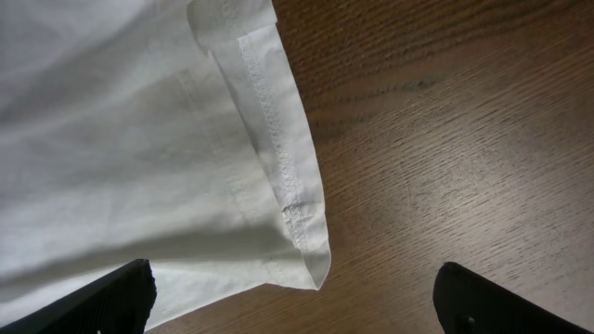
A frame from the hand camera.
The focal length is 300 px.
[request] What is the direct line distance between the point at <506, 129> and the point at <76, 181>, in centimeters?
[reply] 23 cm
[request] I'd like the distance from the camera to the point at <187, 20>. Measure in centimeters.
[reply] 14 cm
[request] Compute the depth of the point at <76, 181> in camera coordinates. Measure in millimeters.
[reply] 156 mm
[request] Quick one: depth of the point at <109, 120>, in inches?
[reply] 6 in
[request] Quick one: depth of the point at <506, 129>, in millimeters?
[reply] 159 mm
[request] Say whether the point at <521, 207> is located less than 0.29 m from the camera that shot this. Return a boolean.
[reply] true
